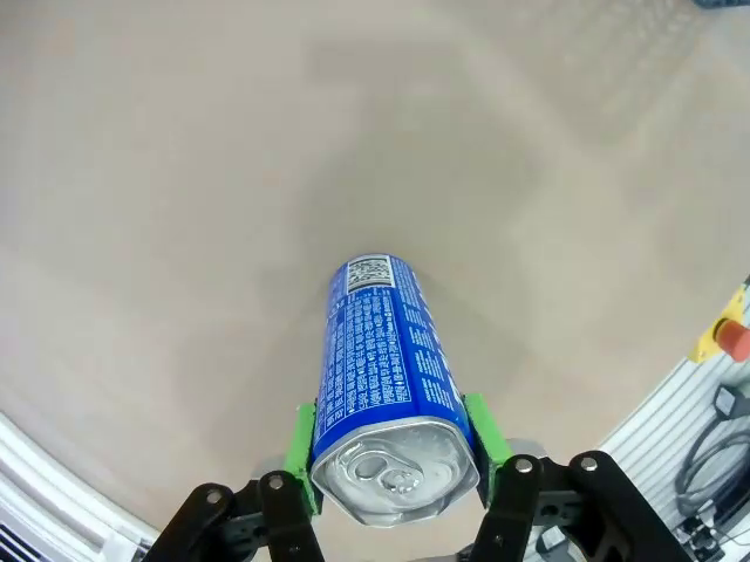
How much jaw opening does the can require?
A) 2.9 cm
B) 4.3 cm
C) 1.3 cm
D) 1.9 cm
Answer:
B
